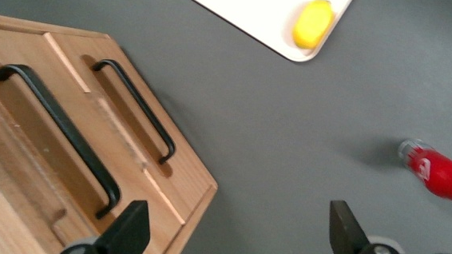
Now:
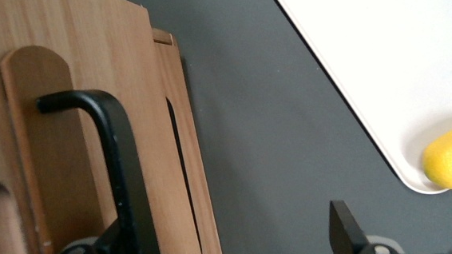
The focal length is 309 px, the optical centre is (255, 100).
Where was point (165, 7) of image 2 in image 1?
[94, 18]
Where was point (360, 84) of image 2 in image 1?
[239, 11]
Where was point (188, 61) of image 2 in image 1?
[125, 47]
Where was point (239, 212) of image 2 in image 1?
[204, 134]
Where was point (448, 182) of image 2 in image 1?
[309, 43]
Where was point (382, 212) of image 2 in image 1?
[291, 86]
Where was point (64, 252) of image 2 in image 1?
on the gripper
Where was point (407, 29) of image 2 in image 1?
out of view
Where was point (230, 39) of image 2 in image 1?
[146, 20]
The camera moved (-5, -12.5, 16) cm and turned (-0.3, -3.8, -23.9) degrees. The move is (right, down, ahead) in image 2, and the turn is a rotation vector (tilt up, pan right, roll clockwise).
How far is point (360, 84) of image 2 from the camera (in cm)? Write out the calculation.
In image 1: (239, 11)
Lens distortion: small
Without the rotation = (239, 11) rotated by (0.3, 3.8, 23.9) degrees = (297, 14)
Shift in y = 14 − 84 = -70 px
Pixels from centre = 14 − 100 = -86 px
Depth = (focal length × move down − pixels from centre × move ahead) ÷ shift = (309 × (-12.5) − (-86) × 16) ÷ (-70) = (-3862.5 − (-1376)) ÷ (-70) = -2486.5 ÷ (-70) = 35.5 cm
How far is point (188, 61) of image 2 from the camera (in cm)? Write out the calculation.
In image 1: (125, 47)
Lens distortion: small
Without the rotation = (125, 47) rotated by (0.3, 3.8, 23.9) degrees = (180, 4)
Shift in y = 4 − 61 = -57 px
Pixels from centre = 4 − 100 = -96 px
Depth = (focal length × move down − pixels from centre × move ahead) ÷ shift = (309 × (-12.5) − (-96) × 16) ÷ (-57) = (-3862.5 − (-1536)) ÷ (-57) = -2326.5 ÷ (-57) = 40.8 cm
